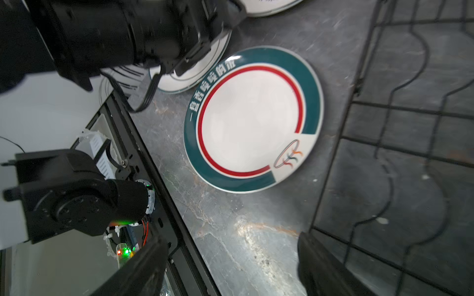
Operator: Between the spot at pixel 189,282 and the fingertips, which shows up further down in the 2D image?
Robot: the spot at pixel 189,282
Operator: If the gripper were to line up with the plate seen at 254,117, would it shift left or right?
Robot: right
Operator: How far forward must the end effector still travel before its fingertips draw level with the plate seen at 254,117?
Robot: 6.7 inches
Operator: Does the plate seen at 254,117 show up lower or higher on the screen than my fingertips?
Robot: higher
